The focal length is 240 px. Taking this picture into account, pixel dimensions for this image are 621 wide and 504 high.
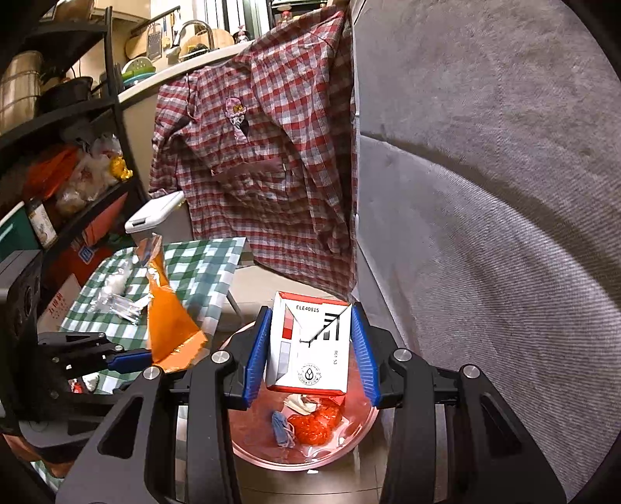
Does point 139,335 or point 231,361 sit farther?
point 139,335

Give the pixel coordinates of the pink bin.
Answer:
(349, 434)

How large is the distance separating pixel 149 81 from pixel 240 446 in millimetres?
1068

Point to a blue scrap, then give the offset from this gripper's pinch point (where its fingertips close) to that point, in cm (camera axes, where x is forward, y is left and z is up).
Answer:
(280, 428), offset (26.5, 6.4, -32.6)

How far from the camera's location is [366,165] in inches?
12.97

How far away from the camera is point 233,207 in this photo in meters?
0.85

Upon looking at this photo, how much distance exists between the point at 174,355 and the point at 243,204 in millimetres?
738

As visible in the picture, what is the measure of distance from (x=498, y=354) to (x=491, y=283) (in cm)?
3.5

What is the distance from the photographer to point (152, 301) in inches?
5.95

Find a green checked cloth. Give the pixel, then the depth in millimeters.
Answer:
(193, 267), 462 millimeters

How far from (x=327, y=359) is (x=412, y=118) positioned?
0.18 m

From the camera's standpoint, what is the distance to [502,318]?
80 mm

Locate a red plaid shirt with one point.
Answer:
(264, 147)

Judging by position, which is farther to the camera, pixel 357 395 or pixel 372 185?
pixel 357 395

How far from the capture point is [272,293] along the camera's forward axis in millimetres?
821

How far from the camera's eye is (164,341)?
0.495 feet

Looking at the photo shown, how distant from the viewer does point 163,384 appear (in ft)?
0.20

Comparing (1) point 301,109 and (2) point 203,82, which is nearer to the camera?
(1) point 301,109

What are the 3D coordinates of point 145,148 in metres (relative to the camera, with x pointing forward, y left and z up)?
(0.703, 0.651, 0.418)

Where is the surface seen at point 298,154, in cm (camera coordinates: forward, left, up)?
(48.8, 2.7, 21.9)

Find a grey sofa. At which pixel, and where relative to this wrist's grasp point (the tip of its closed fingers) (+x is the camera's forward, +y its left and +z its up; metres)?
[484, 232], offset (-0.036, -0.084, 0.047)

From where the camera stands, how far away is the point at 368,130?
0.966ft
